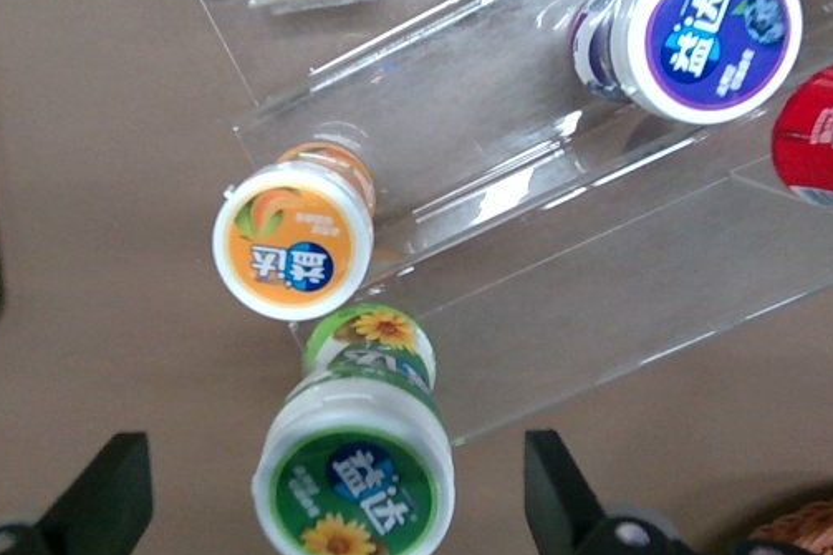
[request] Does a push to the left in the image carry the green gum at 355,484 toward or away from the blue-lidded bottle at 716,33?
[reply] away from
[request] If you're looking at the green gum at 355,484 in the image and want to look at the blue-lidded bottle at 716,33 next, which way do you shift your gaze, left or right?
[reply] right
